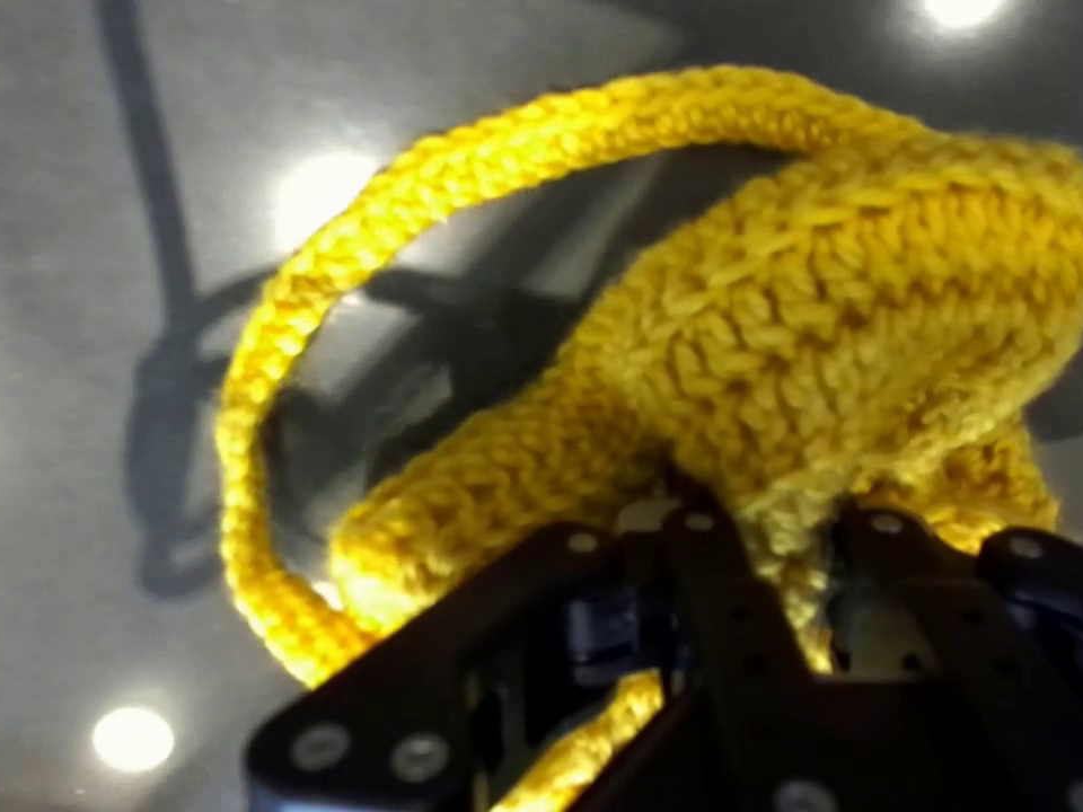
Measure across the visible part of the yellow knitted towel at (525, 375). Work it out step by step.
Actual size ≈ 14.9 cm
Edges: (225, 385), (1068, 357)
Size in the image = √((1068 - 225)² + (385 - 357)²) = 843 px
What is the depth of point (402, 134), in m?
0.15
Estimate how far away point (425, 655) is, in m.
0.10
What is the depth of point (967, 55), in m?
0.16
